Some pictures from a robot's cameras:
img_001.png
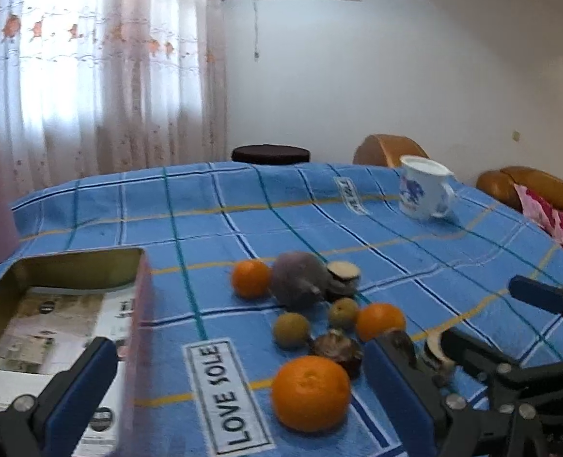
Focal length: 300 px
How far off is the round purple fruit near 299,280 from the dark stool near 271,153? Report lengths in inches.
Close to 79.5 in.

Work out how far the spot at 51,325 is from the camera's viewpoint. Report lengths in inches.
Approximately 7.4 in.

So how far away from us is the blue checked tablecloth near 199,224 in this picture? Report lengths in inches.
Its depth is about 15.9 in.

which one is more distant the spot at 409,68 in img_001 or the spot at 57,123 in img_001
That would be the spot at 409,68 in img_001.

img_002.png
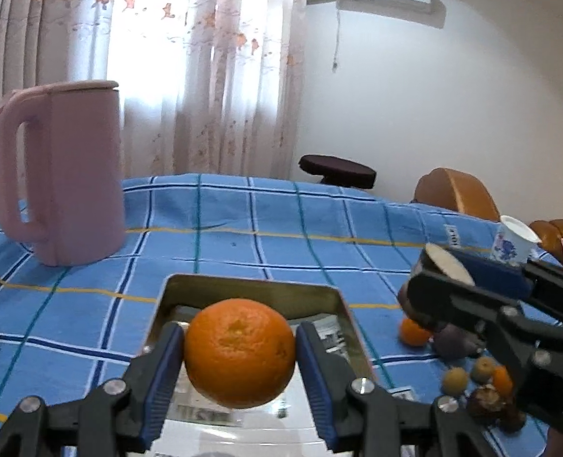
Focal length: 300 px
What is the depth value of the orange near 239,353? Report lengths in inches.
3.8 in.

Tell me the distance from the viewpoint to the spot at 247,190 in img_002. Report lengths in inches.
Roughly 17.8 in.

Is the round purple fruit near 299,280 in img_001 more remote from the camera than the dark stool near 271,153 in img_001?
no

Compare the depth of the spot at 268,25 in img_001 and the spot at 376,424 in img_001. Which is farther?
The spot at 268,25 in img_001 sits farther back.

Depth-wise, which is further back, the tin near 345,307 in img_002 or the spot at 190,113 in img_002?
The spot at 190,113 in img_002 sits farther back.

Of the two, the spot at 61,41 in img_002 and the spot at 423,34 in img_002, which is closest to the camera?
The spot at 61,41 in img_002 is the nearer one.

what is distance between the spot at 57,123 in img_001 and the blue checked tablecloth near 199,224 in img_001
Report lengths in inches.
Around 41.2 in, point to point.

